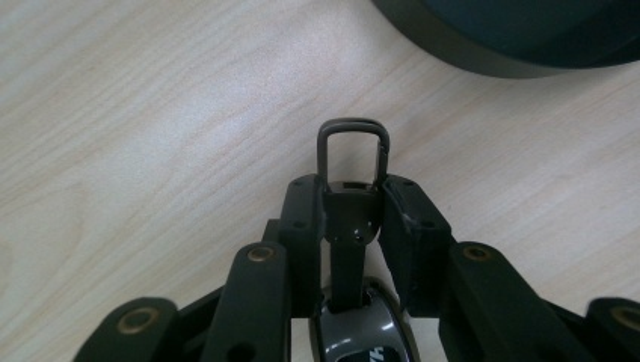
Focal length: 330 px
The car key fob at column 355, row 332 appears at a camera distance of 95 mm.
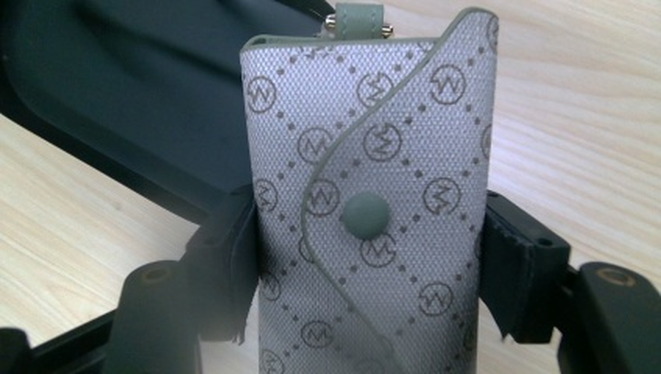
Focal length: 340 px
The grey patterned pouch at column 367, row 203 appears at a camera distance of 75 mm.
